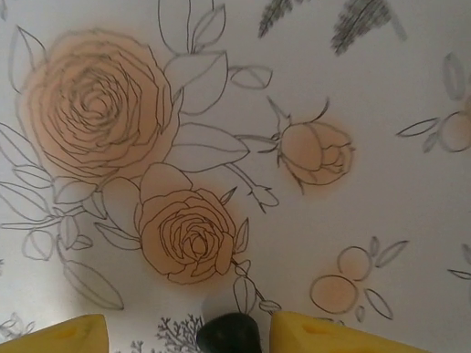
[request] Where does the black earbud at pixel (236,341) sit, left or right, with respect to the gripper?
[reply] Right.
